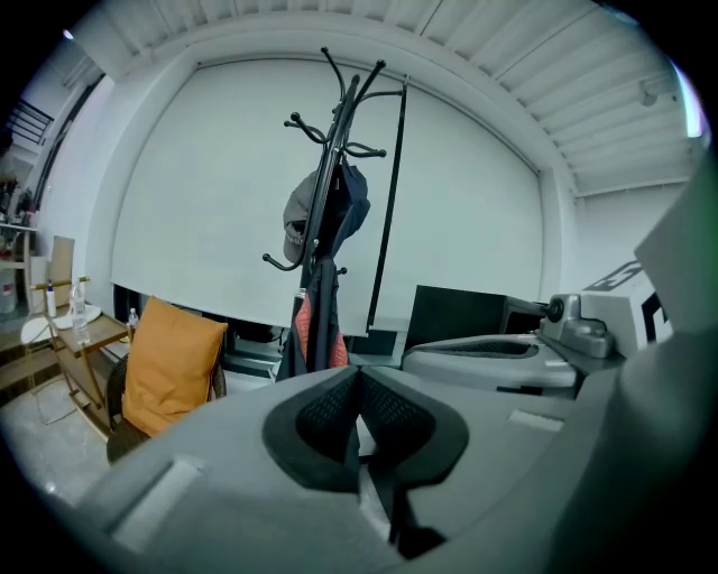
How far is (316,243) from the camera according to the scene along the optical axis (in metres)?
0.368

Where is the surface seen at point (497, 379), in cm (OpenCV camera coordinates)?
(6.6, 4.5, 6.1)

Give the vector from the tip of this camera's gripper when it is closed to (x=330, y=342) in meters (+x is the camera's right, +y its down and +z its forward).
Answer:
(-0.053, 0.038, 0.144)

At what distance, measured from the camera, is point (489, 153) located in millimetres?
951

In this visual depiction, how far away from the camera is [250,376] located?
80.7cm

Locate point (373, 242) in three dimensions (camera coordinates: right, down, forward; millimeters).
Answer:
(68, -205, 810)

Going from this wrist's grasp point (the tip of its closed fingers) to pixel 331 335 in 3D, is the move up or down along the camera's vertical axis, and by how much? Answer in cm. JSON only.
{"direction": "down", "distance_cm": 2.7}

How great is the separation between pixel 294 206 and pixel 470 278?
3.415ft

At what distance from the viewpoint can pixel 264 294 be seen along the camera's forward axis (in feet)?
2.336

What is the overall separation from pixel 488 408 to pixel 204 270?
99.7cm

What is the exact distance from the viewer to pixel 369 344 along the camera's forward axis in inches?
56.27

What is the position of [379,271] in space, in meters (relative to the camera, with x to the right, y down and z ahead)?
(0.102, -0.063, 0.829)

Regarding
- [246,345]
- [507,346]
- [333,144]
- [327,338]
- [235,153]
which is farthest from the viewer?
[246,345]

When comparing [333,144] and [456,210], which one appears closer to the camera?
[333,144]

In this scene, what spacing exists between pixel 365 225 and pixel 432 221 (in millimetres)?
395

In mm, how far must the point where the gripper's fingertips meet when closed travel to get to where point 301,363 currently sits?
164

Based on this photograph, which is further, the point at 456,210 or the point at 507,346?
the point at 456,210

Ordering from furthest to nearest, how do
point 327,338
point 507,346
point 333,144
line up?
point 333,144 → point 327,338 → point 507,346

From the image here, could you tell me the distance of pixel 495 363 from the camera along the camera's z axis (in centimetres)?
7.0

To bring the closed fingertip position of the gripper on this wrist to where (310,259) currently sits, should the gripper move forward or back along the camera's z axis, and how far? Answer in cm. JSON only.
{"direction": "forward", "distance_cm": 26.1}

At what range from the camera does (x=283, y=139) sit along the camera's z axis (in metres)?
0.670

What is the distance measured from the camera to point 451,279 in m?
0.921

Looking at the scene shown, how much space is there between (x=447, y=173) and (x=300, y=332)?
1.186m

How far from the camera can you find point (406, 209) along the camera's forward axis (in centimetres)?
83.6

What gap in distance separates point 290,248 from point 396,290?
568 millimetres

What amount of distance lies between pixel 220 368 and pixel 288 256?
0.489m

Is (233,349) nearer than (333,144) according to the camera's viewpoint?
No
